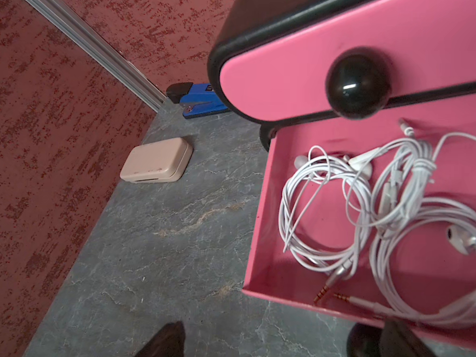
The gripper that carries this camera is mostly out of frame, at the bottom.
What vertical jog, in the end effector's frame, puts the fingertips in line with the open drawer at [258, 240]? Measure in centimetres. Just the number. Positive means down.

3.3

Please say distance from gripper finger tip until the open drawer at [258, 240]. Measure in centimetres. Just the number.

10.2

